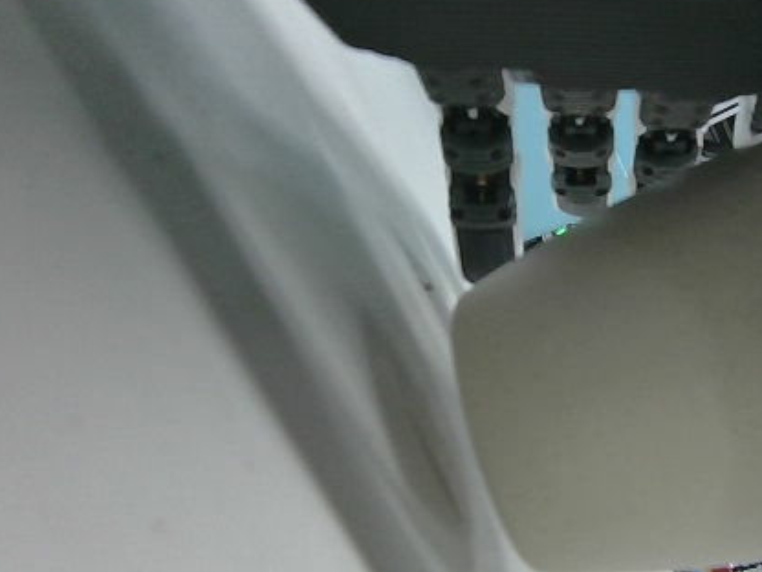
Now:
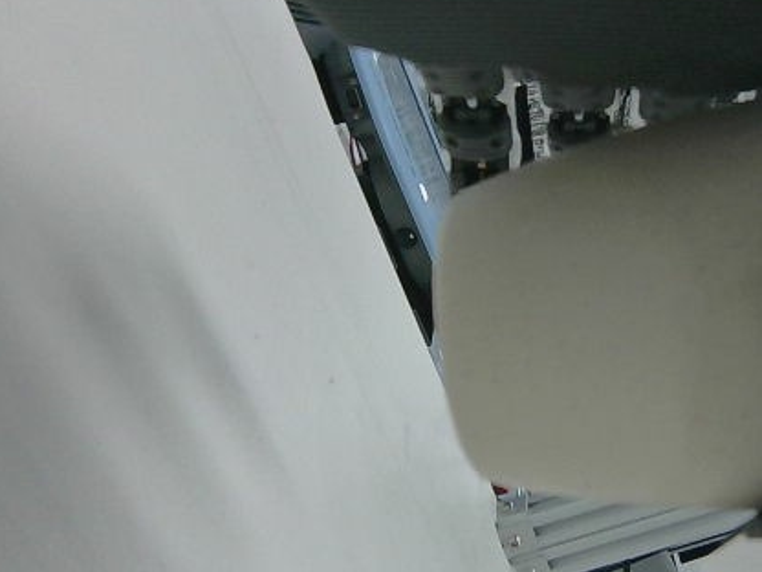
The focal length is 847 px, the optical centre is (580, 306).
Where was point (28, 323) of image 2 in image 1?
out of view
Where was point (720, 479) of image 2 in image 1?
moved
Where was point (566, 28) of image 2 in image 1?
on the gripper
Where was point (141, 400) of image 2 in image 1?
out of view
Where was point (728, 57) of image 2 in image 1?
on the gripper
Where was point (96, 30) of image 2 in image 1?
out of view
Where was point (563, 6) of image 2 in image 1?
on the gripper
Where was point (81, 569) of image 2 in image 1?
out of view
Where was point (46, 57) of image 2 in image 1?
out of view
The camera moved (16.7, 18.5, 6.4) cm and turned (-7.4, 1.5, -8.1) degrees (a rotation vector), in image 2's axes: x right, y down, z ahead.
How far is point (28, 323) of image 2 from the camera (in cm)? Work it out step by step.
In image 1: out of view, so can't triangulate
Depth by eye ~ 20.8 cm
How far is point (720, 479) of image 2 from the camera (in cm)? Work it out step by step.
In image 1: it moved, so can't triangulate
Depth by eye ~ 10.4 cm
